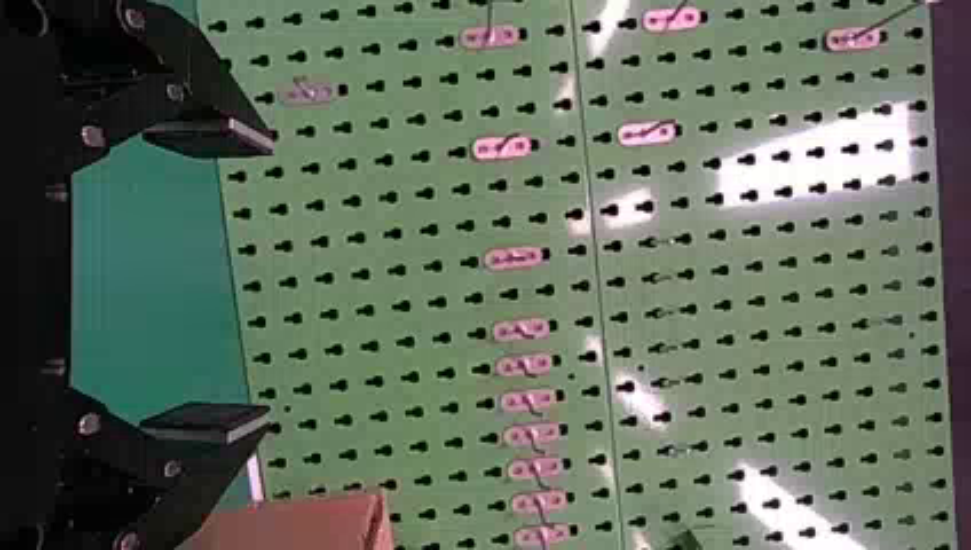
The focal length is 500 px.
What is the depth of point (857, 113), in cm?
77.6
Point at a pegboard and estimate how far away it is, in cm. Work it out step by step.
Position in the image: (722, 246)
Opposite edges: (237, 275), (940, 275)
Size in the image = 940 - 237 = 703 px
Real size: about 109.9 cm
Distance from the camera = focal length * real size / size in the image = 500 * 109.9 / 703 = 78.2 cm
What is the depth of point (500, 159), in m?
0.764
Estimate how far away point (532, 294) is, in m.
0.766
